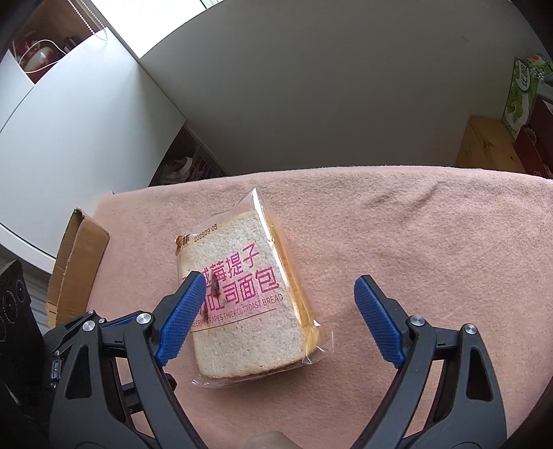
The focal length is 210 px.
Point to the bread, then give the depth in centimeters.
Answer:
(242, 311), 10.7 centimeters

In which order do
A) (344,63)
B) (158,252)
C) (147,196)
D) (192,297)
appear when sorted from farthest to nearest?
(344,63)
(147,196)
(158,252)
(192,297)

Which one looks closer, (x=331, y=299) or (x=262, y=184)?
(x=331, y=299)

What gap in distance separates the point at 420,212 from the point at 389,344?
0.10m

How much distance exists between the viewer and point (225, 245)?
128mm

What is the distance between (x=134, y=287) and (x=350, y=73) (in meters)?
0.63

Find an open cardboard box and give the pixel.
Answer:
(76, 266)

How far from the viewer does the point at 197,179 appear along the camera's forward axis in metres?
0.81

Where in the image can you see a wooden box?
(484, 145)

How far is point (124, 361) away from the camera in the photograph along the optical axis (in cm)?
16.3

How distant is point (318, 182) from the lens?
0.567ft

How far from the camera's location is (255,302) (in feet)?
0.35

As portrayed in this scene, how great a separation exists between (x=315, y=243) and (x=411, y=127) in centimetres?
61.4

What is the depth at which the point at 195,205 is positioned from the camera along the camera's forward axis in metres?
0.22

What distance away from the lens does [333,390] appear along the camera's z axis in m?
0.10

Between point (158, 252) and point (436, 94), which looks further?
point (436, 94)

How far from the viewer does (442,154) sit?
0.56 meters

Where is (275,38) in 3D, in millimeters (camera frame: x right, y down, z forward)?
(-5, -443, 387)

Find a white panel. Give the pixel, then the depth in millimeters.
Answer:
[311,86], 502 millimeters

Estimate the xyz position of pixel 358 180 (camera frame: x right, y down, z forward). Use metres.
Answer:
(0.064, -0.029, 0.159)

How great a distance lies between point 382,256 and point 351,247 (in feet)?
0.07
